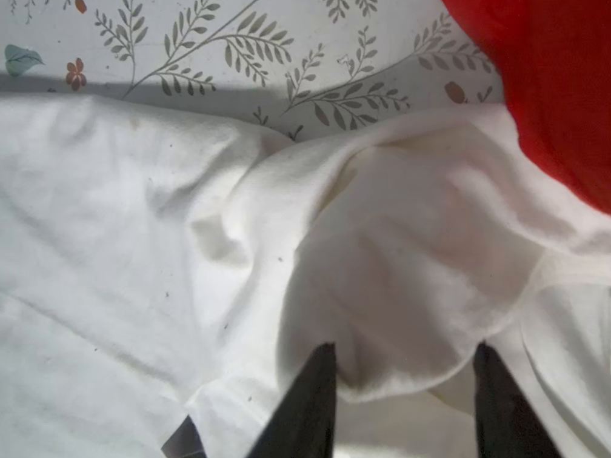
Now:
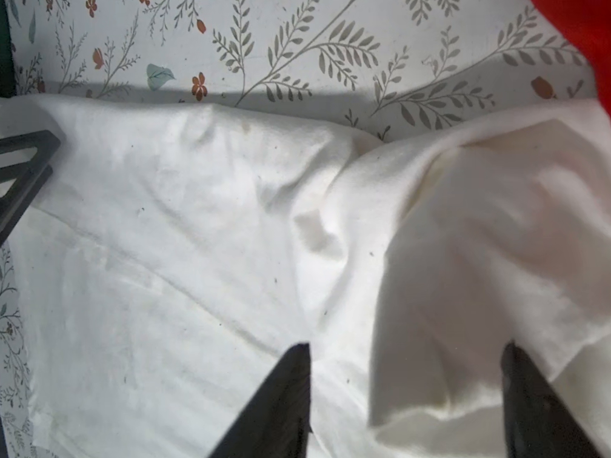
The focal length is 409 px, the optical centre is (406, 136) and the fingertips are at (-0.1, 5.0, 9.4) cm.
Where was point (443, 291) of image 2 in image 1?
[356, 279]
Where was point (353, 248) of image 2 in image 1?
[259, 253]
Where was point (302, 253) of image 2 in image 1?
[199, 262]
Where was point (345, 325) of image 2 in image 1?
[247, 339]
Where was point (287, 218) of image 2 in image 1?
[182, 224]
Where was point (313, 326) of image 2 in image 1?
[211, 342]
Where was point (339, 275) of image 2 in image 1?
[242, 284]
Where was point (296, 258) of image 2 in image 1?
[192, 268]
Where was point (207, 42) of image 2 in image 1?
[88, 24]
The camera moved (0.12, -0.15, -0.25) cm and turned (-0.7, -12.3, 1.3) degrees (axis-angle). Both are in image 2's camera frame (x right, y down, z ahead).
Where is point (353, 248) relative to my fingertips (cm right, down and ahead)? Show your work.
In image 1: (259, 253)
Lens distortion: small
Corrected for the turn = (259, 253) rotated by (0.7, 12.3, -1.3) degrees = (355, 244)
Parallax in y = 244 − 248 = -4 px, too small to triangulate
Depth ≈ 17.8 cm
Right of the camera ≈ -2.3 cm
Down from the camera ≈ 4.6 cm
Offset = (right, down, depth) − fingertips = (-2.3, 4.6, 17.8) − (-0.1, 5.0, 9.4) = (-2.2, -0.4, 8.4) cm
Would closing now pinch that exact spot? no
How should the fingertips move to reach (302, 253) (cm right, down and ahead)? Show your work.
In image 1: (199, 262)
Lens distortion: small
Corrected for the turn = (199, 262) rotated by (0.7, 12.3, -1.3) degrees = (303, 250)
Parallax in y = 250 − 253 = -3 px, too small to triangulate
Depth ≈ 19.6 cm
Right of the camera ≈ -5.0 cm
Down from the camera ≈ 5.3 cm
Offset = (right, down, depth) − fingertips = (-5.0, 5.3, 19.6) − (-0.1, 5.0, 9.4) = (-4.9, 0.3, 10.2) cm
Would closing now pinch that exact spot? no
